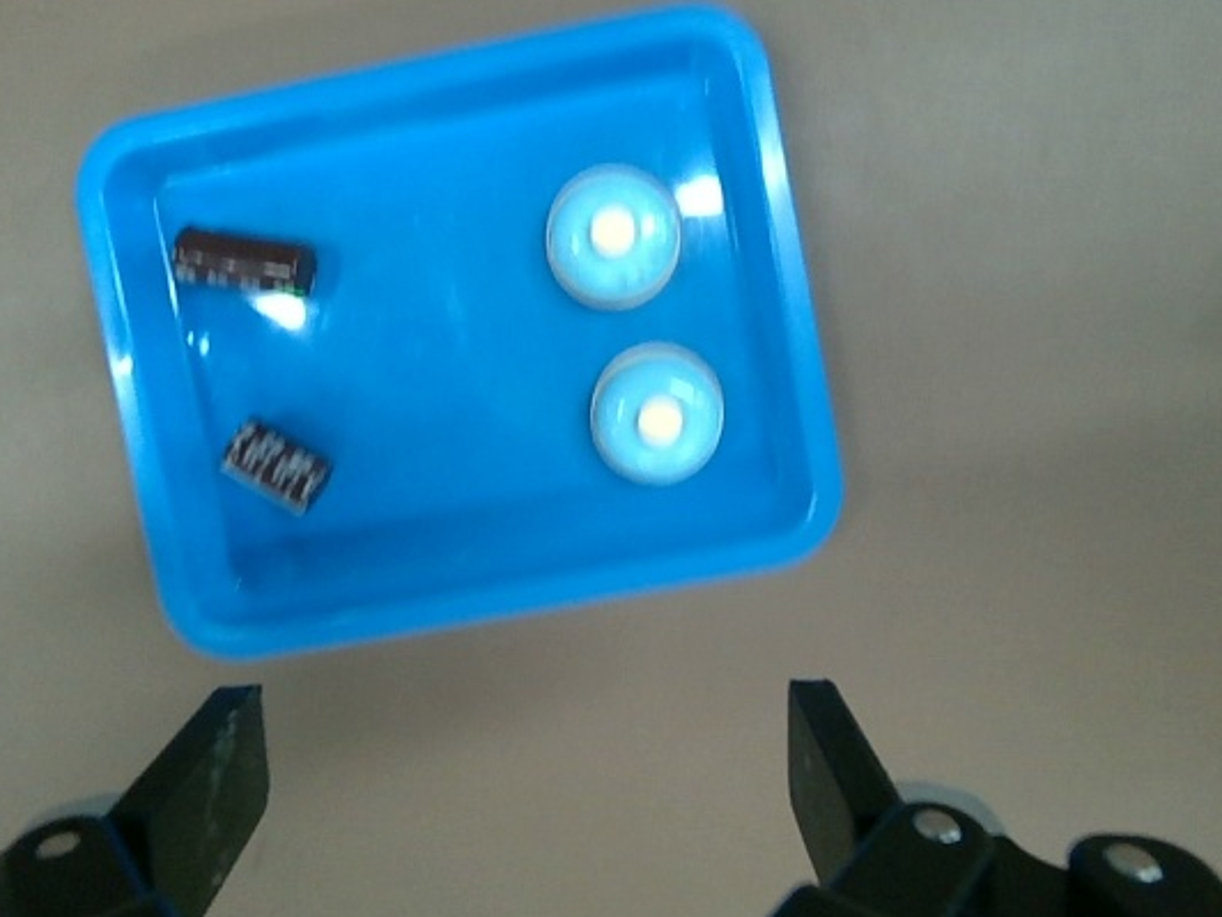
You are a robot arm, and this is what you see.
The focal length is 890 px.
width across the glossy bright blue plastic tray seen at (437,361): 330 millimeters.
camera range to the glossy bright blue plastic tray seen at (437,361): 447 millimeters.
